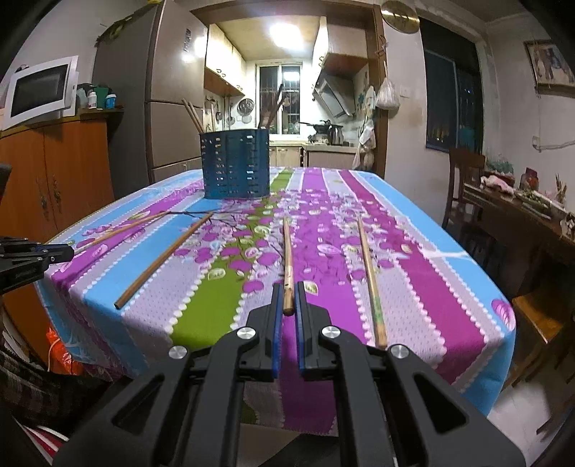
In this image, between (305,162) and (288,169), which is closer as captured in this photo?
(288,169)

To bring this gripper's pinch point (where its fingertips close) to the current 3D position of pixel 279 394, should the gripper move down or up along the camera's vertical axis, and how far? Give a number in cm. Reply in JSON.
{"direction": "down", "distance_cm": 8.3}

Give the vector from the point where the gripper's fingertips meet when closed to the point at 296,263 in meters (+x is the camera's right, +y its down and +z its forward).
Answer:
(0.007, -0.010, 0.097)

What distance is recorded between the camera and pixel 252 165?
40.2 centimetres

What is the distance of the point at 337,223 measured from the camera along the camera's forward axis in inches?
12.72

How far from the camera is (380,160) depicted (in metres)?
1.490

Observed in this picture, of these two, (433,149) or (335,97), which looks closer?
(433,149)

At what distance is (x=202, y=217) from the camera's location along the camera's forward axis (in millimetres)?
337

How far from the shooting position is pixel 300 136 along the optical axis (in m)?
3.472

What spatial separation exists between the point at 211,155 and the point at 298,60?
3722 millimetres

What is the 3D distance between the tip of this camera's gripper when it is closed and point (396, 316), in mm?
92

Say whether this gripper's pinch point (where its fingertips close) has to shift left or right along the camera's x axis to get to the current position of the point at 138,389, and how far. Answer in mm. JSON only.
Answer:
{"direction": "left", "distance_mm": 48}

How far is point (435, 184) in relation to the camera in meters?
1.523

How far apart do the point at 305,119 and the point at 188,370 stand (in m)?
3.825

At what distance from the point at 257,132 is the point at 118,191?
3.541ft

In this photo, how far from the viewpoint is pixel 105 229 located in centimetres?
30.6

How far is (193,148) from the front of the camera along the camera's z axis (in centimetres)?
122.8

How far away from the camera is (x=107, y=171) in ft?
2.643

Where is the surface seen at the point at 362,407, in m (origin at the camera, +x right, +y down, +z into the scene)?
(0.020, 0.046, 0.044)

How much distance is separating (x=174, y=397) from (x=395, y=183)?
69.61 inches

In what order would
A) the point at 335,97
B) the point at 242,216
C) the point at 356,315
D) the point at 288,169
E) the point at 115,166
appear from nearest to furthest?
the point at 356,315 → the point at 242,216 → the point at 288,169 → the point at 115,166 → the point at 335,97

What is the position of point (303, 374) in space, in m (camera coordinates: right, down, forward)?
(0.005, 0.048, 0.067)

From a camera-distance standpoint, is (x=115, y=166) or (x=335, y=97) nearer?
(x=115, y=166)

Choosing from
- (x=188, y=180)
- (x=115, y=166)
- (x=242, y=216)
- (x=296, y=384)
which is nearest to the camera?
(x=296, y=384)

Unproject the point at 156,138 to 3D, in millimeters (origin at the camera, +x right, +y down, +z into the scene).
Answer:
(-659, -493, 868)

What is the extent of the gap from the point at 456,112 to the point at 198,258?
2.250 m

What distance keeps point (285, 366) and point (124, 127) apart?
1291 millimetres
